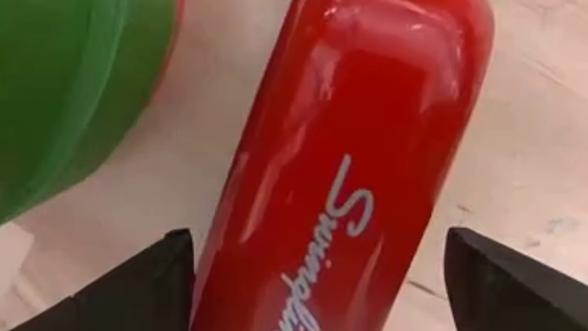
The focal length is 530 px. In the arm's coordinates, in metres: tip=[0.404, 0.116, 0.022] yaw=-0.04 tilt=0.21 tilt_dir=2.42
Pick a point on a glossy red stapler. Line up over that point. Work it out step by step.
Glossy red stapler: pixel (327, 191)
Where the gripper would land: (327, 251)
Error right in the image ≈ 0.001 m
Error up in the image ≈ 0.021 m
Image right, in the arm's axes = (cos(yaw), sin(yaw)) = (cos(-0.04), sin(-0.04)) = (0.999, -0.040)
Image up, in the arm's axes = (-sin(yaw), cos(yaw)) = (0.040, 0.999)
Move = error right × image right + error up × image up = 0.001 × (0.999, -0.040) + 0.021 × (0.040, 0.999) = (0.002, 0.021) m
New position = tip + move = (0.404, 0.116) + (0.002, 0.021) = (0.406, 0.137) m
Length of the move = √(0.002² + 0.021²) = 0.021 m
Lined up to begin with (within 0.02 m)? 0.021 ≥ 0.02, so no
